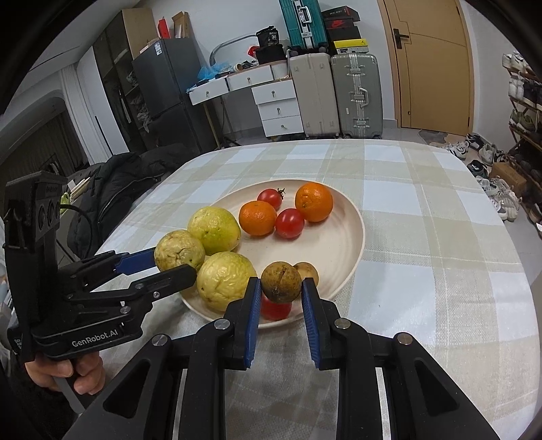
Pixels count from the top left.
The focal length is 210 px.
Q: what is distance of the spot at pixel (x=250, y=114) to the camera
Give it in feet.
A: 7 feet
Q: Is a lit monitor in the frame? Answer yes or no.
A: No
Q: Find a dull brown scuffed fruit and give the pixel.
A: (x=281, y=283)
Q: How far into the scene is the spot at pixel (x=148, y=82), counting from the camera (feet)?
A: 5 feet
